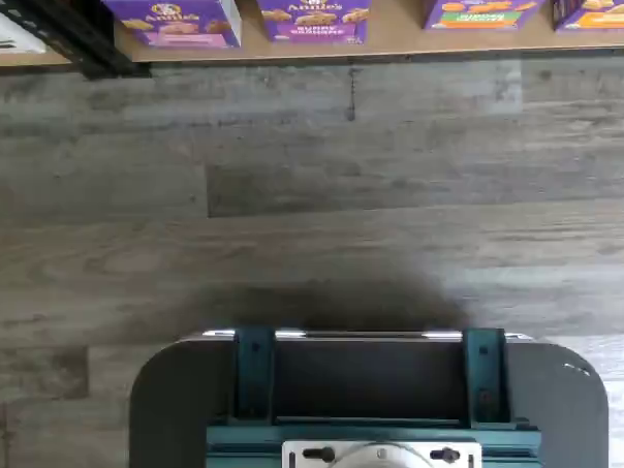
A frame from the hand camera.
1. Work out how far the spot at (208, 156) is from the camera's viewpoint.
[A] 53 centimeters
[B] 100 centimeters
B
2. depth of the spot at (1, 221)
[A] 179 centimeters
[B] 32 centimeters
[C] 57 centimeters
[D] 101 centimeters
D
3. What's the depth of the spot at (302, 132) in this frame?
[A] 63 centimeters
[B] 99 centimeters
B
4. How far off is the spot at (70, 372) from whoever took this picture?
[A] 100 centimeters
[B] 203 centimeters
A
